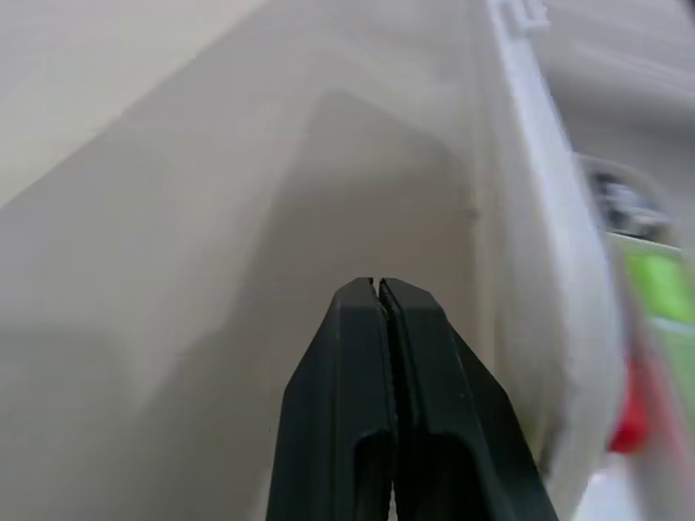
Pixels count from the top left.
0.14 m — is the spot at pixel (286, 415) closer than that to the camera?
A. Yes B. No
A
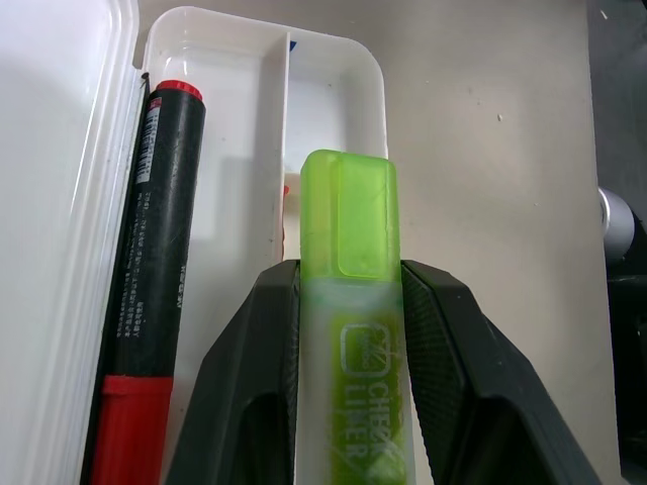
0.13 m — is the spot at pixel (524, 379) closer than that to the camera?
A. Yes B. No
A
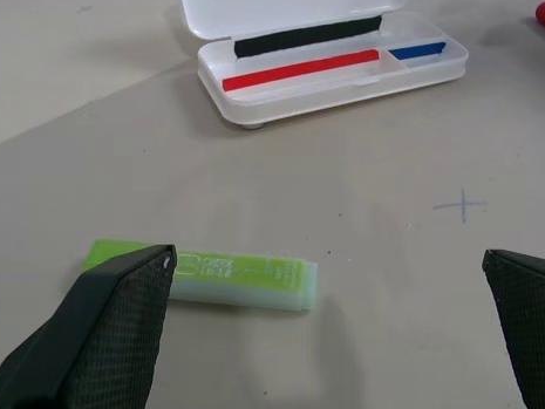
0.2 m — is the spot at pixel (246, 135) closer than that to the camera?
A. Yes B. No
B
